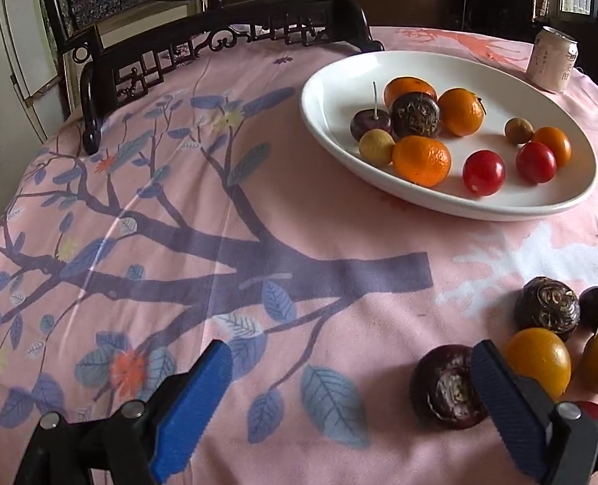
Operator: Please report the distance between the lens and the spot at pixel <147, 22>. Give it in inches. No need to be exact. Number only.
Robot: 35
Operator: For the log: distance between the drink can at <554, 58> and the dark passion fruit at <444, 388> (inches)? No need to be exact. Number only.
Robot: 18
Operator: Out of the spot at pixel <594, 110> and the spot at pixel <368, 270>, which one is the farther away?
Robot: spot at pixel <594, 110>
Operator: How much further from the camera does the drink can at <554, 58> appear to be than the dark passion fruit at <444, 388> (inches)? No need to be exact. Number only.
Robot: 7
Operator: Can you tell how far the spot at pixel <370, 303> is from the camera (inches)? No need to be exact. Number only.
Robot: 7
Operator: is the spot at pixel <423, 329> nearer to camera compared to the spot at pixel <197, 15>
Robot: Yes
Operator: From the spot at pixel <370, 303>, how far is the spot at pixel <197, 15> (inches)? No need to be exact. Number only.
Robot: 15
